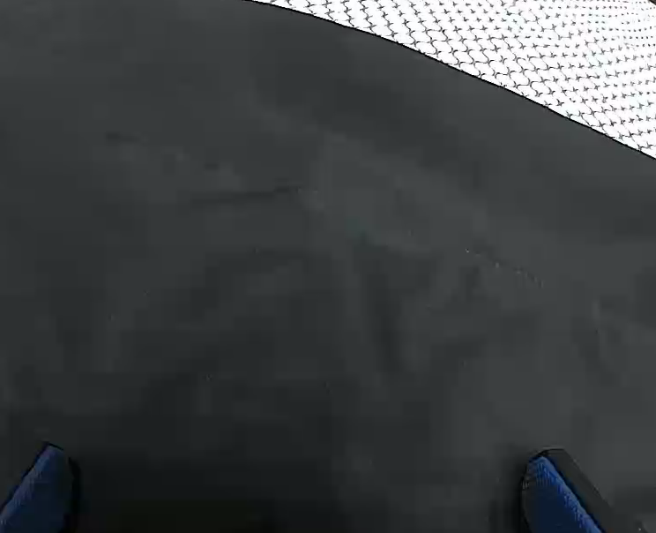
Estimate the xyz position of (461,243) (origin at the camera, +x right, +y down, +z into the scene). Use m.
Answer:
(0.038, -0.007, 0.155)

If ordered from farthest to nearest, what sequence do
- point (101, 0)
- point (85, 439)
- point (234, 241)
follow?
point (101, 0)
point (234, 241)
point (85, 439)

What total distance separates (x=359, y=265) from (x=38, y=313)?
3.23 inches

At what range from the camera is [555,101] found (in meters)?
0.23

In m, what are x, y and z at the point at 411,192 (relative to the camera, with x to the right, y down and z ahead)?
(0.025, -0.022, 0.163)

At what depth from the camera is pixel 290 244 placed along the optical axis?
14.3 centimetres

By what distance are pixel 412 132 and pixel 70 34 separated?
0.14 m

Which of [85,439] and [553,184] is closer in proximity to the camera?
[85,439]

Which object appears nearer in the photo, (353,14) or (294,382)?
(294,382)

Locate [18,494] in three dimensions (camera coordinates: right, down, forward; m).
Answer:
(-0.053, 0.038, 0.077)

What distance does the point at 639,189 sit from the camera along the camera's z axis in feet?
0.62

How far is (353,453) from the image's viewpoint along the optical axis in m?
0.11

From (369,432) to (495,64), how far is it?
0.20m

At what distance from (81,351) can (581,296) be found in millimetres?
136

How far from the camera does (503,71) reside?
0.24 m

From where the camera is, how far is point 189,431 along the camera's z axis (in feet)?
0.36

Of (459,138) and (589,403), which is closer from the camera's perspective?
(589,403)

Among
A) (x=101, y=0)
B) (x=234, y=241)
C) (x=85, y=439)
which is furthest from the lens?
(x=101, y=0)

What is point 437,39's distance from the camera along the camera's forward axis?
250 millimetres

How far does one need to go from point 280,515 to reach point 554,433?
0.226 feet

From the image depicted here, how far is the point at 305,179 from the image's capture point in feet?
0.52

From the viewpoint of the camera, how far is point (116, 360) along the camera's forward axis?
11.7 cm
